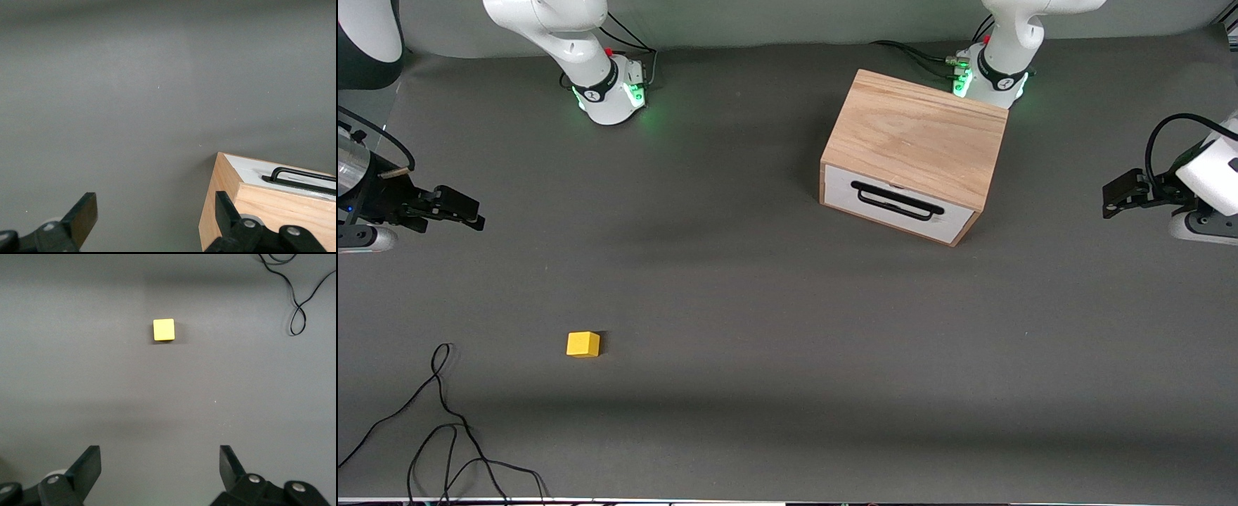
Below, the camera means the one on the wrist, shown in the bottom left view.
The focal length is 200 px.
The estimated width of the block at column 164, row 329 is 0.054 m.
